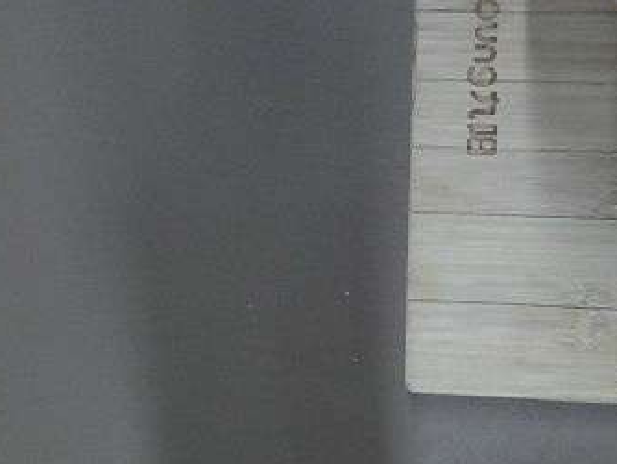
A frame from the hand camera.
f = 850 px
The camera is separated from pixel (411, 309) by 295mm.
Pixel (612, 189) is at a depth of 277mm.
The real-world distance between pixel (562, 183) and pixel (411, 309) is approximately 67mm.
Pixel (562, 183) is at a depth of 280mm.
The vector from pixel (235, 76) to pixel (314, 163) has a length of 42mm.
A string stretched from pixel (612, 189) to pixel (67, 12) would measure 206mm.
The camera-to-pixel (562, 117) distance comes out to 278mm.
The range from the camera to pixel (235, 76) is 316mm.
